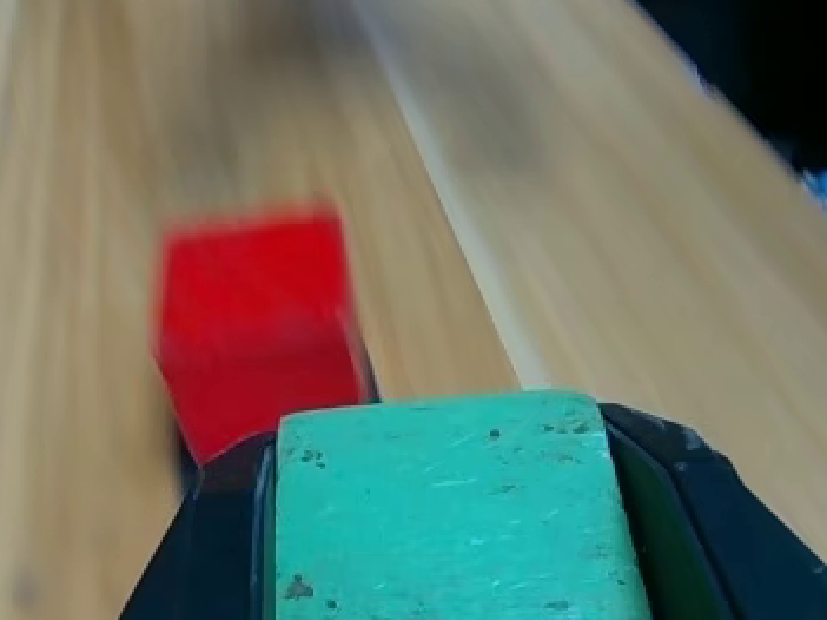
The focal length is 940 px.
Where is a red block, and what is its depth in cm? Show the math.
Location: (257, 340)
Edge pixels: (156, 351), (353, 315)
Apparent span = √((353 − 156)² + (351 − 315)²) = 200 px
Actual span ≈ 3.9 cm
Distance from the camera = focal length × actual span ÷ apparent span = 940 × 3.9 ÷ 200 = 18.3 cm
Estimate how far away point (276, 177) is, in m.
0.28
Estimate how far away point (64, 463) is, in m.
0.21
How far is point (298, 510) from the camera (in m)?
0.11
